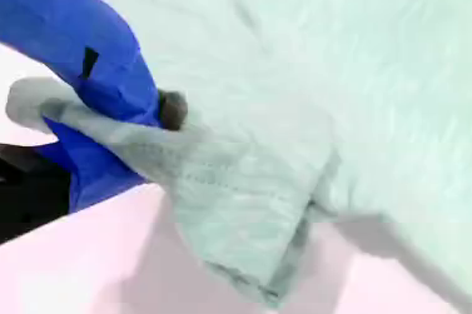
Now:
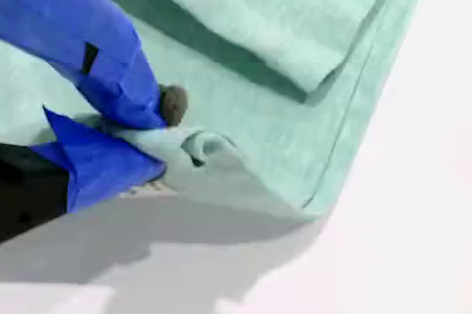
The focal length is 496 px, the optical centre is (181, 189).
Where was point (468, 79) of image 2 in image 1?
out of view
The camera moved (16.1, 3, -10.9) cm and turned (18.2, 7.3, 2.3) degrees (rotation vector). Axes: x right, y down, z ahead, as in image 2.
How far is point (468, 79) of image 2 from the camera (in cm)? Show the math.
Same point in image 1: out of view, so can't triangulate
Depth by eye: about 9.7 cm
